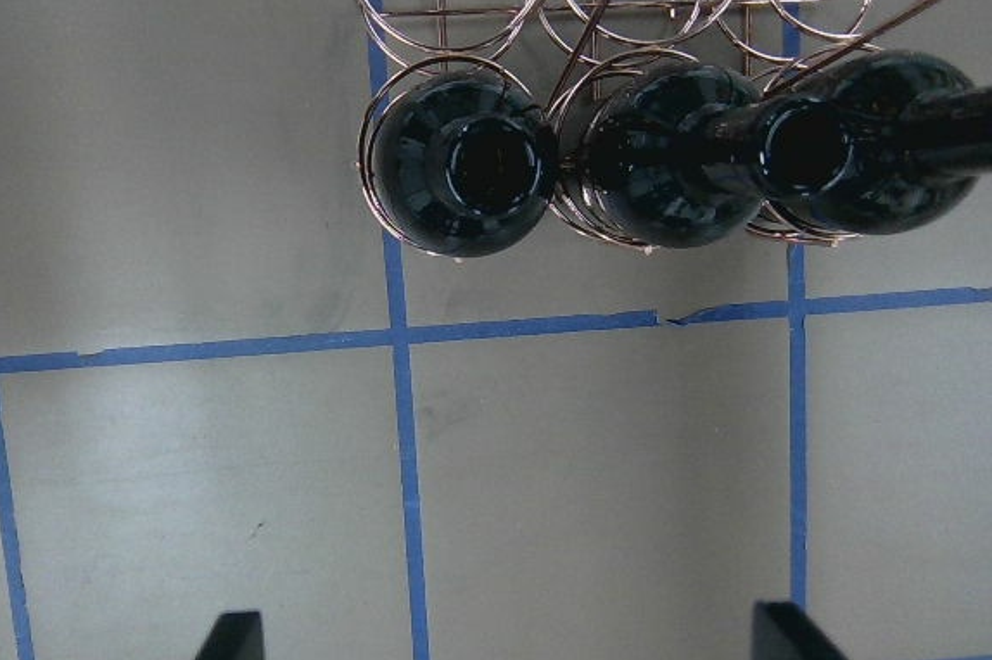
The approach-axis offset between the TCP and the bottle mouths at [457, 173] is 0.061 m.
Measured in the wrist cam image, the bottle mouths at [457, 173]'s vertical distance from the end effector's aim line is 0.095 m up.
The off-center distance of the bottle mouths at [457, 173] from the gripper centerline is 0.008 m to the left.
